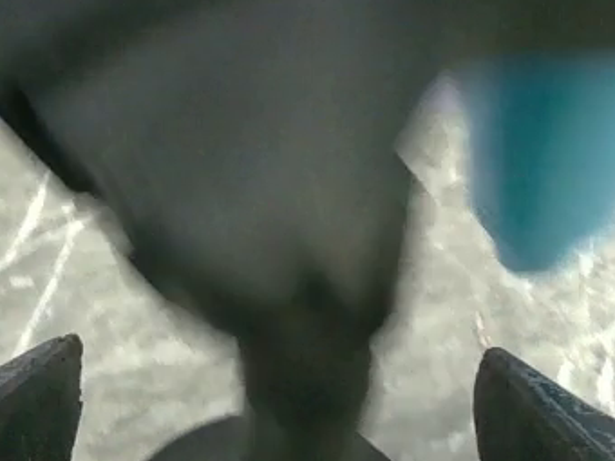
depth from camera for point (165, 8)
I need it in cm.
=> 7.3cm.
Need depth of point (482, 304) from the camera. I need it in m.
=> 0.314m.
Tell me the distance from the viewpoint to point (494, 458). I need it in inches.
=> 5.3in.
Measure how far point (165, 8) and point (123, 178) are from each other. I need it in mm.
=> 16mm.
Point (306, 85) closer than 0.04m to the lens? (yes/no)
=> No.
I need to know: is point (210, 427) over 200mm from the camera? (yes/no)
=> Yes.
